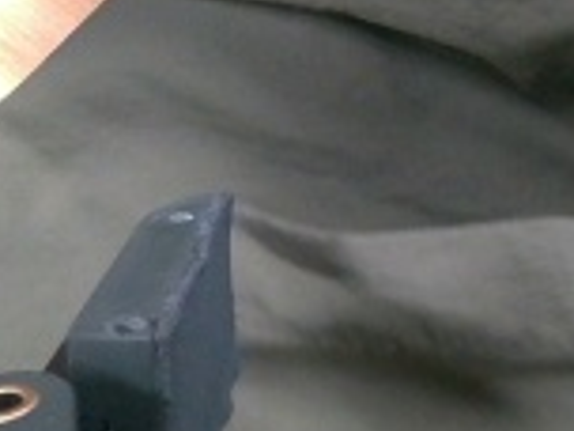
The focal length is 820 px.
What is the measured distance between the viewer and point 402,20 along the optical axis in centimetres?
12.4

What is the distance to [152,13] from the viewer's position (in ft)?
0.51

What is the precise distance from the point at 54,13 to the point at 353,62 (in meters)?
0.10

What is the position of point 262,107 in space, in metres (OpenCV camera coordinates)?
(-0.004, -0.019, 0.142)

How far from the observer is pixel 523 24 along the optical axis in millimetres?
114

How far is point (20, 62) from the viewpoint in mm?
196

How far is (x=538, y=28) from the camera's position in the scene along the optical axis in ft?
0.37

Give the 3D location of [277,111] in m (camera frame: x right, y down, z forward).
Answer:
(-0.001, -0.018, 0.141)

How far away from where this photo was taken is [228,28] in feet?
0.49

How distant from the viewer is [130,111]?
0.16m

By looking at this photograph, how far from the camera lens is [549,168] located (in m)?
0.12

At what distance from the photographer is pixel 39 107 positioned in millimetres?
167

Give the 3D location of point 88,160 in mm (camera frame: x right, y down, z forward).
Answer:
(-38, -11, 161)

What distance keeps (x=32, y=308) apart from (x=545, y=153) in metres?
0.10

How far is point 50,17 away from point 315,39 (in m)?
0.09
